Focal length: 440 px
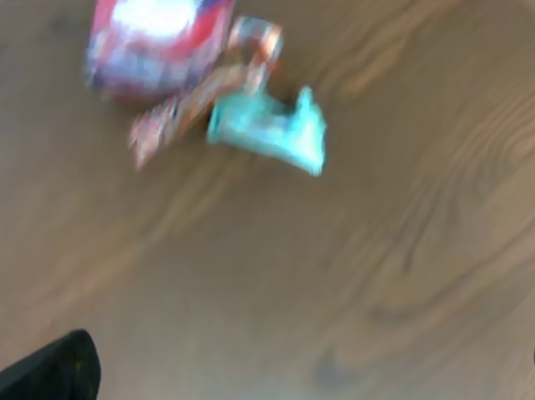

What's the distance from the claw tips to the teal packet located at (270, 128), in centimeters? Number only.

33.9

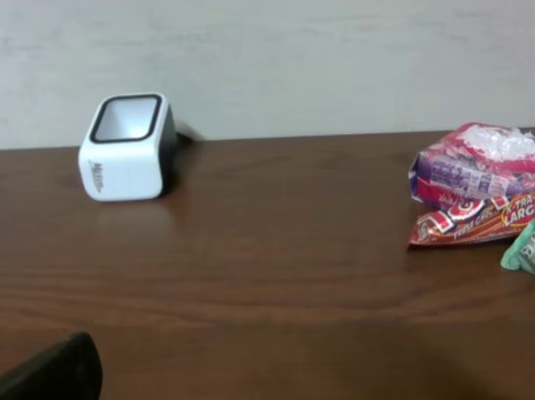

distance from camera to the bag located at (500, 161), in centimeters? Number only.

38.0

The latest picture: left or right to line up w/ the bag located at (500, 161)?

right

